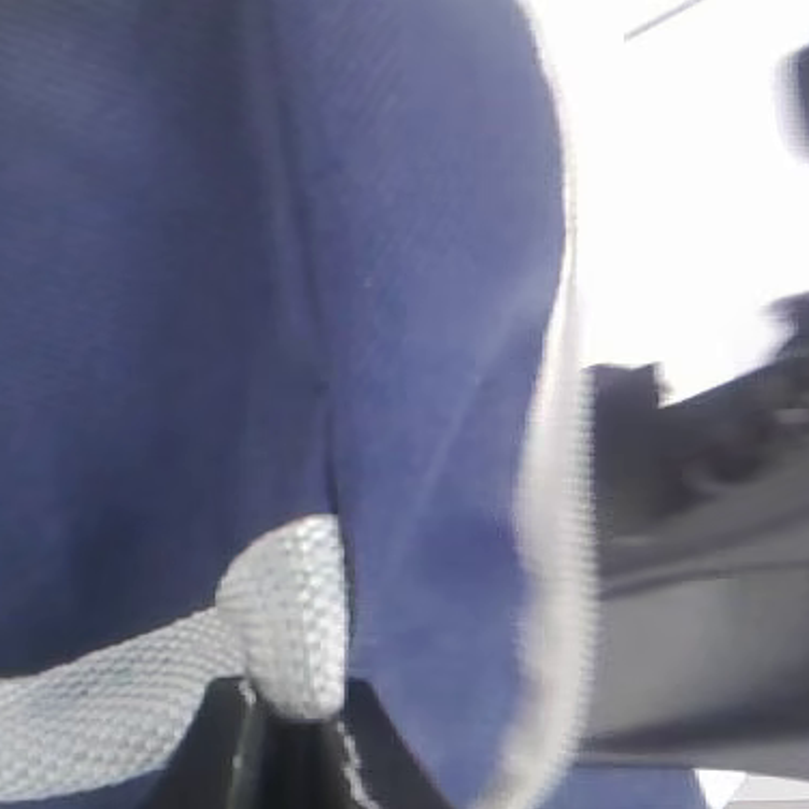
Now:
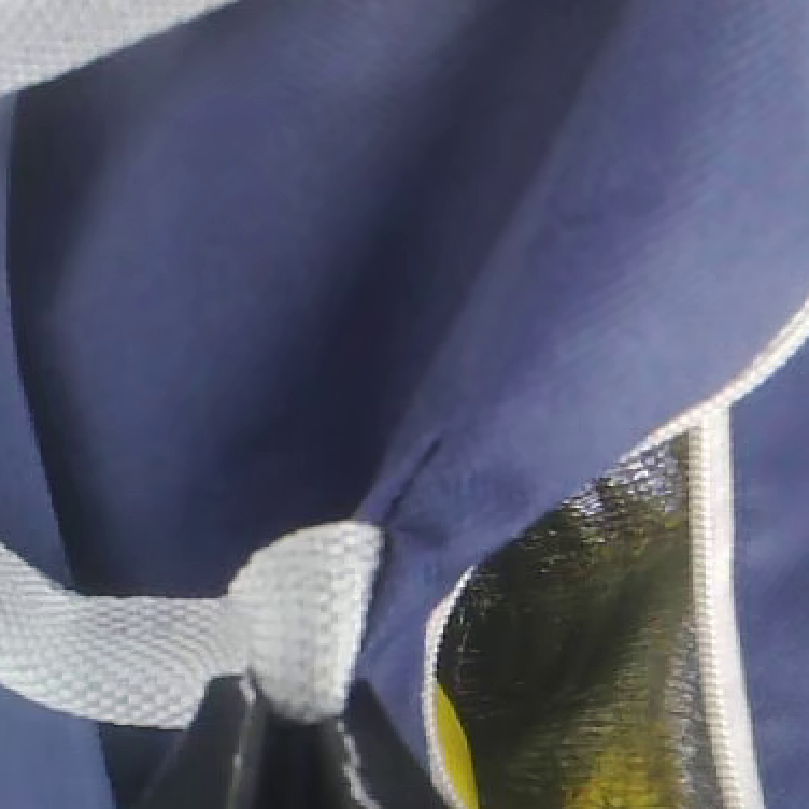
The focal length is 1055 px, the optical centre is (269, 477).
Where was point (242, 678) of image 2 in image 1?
moved
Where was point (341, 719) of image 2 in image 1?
on the gripper
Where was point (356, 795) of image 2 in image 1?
on the gripper
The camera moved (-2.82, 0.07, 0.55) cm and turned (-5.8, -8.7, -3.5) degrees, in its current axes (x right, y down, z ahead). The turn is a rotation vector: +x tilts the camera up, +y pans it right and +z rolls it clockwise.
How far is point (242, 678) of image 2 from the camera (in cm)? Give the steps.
Match in image 1: it moved, so can't triangulate
Depth: about 11.4 cm
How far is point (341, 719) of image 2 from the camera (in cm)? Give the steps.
Match in image 1: it moves with the camera, so can't triangulate
Depth: about 10.4 cm
